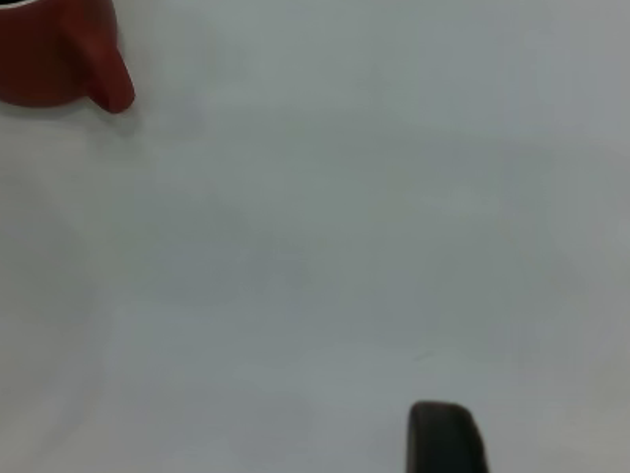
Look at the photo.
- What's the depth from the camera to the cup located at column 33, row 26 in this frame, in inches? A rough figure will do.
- roughly 20 in
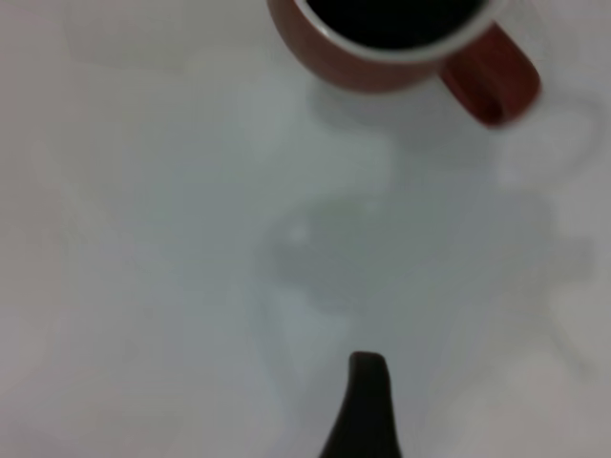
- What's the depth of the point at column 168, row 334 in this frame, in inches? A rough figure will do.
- roughly 12 in
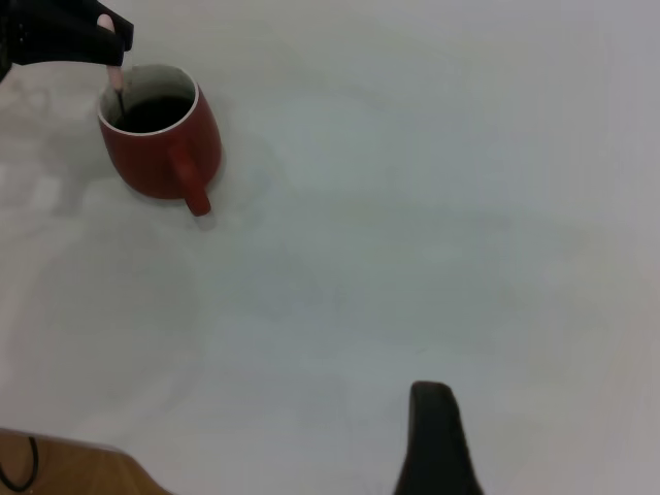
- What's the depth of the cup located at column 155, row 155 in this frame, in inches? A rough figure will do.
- roughly 21 in
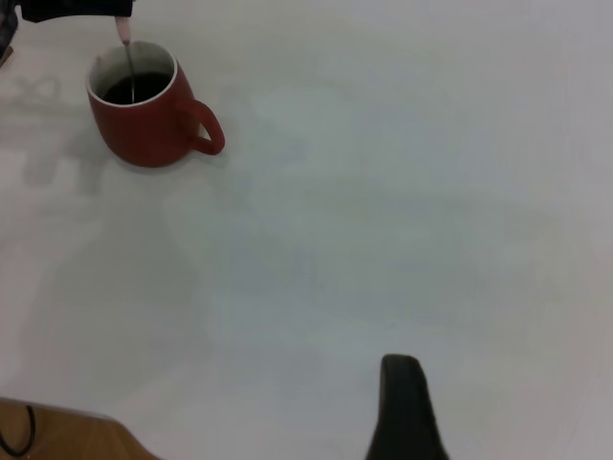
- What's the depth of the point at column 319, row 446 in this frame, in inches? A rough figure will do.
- roughly 18 in
